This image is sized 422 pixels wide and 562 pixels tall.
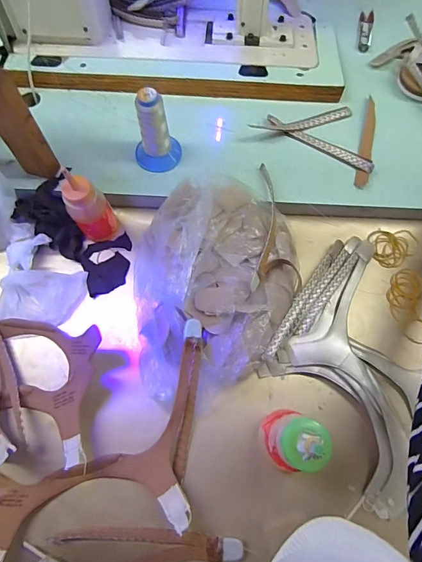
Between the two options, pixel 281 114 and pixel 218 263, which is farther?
pixel 281 114

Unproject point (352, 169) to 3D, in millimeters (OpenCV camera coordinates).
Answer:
(215, -168, 546)

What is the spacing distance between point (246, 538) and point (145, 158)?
50.9 centimetres

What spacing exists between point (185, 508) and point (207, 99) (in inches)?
22.28

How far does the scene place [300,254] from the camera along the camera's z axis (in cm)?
53.5

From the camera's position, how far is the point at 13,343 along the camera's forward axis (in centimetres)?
48.7

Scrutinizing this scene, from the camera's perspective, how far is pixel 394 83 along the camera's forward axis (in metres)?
0.608

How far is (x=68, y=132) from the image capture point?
57.4 cm

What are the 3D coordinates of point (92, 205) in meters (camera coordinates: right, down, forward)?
(-0.146, -0.094, 0.460)

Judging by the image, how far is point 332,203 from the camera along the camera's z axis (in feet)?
1.760

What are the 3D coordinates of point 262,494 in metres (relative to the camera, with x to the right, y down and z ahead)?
(0.059, 0.244, 0.421)

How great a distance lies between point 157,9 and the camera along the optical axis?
2.121 feet

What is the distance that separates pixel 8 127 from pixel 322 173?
16.87 inches

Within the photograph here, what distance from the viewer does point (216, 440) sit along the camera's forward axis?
1.468 ft

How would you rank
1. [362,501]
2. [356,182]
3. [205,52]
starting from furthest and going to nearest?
[205,52] → [356,182] → [362,501]

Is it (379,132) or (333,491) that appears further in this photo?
(379,132)

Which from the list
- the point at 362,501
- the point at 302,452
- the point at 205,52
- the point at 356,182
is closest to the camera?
the point at 302,452

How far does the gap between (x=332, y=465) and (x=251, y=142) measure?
18.12 inches

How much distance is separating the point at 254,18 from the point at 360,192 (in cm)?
34.2

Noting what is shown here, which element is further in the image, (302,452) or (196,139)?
(196,139)

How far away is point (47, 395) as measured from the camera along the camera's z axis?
17.60 inches

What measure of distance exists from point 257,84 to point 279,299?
359 mm

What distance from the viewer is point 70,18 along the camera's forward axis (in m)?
0.562
